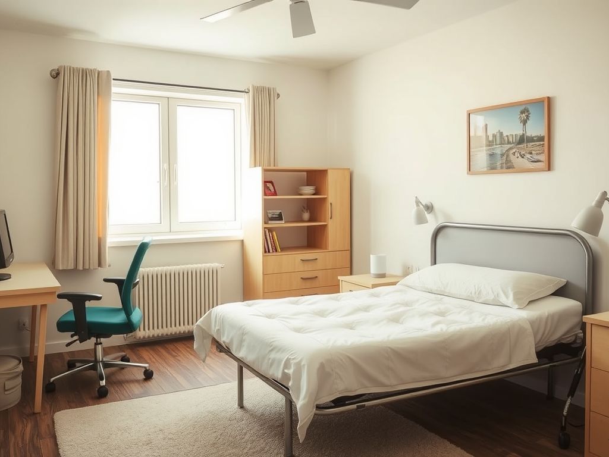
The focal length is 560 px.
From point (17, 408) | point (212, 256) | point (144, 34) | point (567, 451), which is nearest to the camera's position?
point (567, 451)

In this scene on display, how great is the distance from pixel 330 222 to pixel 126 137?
2.02 m

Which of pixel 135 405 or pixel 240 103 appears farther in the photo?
pixel 240 103

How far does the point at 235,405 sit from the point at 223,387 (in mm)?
352

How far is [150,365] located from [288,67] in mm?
3126

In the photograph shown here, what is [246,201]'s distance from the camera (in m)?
5.37

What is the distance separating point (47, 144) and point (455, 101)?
3247 millimetres

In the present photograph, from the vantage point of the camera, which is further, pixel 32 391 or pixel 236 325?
pixel 32 391

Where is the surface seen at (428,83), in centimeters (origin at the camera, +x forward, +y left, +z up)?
(454, -99, 117)

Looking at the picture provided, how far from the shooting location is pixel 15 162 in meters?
4.43

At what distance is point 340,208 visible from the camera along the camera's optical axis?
5.43m

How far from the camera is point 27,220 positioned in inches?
177

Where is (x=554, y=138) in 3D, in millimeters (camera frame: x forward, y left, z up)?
(3598, -1580, 570)

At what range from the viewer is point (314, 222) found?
18.2 feet

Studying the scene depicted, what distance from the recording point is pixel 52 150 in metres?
4.56

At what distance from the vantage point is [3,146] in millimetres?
4384

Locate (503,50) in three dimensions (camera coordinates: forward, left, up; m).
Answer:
(3.90, -1.36, 1.22)

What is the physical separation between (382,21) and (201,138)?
2.04 meters

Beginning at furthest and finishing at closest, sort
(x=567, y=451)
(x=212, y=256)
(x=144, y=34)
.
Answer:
(x=212, y=256)
(x=144, y=34)
(x=567, y=451)

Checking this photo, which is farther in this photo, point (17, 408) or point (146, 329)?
point (146, 329)

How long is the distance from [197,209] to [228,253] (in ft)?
1.68

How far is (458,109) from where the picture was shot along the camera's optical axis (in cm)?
427

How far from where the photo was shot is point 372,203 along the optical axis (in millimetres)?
5215
